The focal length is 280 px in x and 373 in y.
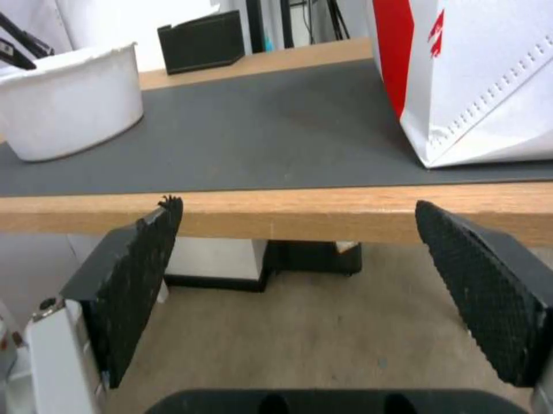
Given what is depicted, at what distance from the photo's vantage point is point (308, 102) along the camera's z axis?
0.420m

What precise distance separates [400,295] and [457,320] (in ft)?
0.686

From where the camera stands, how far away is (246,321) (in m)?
1.226

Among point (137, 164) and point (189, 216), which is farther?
point (137, 164)

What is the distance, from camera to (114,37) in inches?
36.22

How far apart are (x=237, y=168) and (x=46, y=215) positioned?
230mm

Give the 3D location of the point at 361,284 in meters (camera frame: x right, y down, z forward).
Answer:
(0.371, 0.260, 1.266)

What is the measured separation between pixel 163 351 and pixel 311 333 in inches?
24.50

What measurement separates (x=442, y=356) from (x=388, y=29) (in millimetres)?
1036

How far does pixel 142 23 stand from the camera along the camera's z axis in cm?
88.5

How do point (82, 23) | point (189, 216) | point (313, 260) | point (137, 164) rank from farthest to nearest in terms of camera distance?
point (313, 260)
point (82, 23)
point (137, 164)
point (189, 216)

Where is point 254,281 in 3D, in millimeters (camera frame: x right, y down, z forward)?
(-109, 257, 1302)

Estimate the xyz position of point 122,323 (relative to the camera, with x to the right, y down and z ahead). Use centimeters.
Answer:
(-4.6, 2.6, 8.3)

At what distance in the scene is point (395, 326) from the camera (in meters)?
1.103

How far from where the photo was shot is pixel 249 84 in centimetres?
56.1

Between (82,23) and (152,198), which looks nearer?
(152,198)

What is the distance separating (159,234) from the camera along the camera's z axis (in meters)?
0.109

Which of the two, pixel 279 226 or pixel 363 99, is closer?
pixel 279 226

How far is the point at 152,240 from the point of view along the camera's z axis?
0.344 feet

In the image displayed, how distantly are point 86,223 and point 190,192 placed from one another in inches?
5.12

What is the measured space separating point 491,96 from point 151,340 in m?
1.343

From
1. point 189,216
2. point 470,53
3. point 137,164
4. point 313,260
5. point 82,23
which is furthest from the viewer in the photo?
point 313,260

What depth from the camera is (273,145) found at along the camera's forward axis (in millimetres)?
331
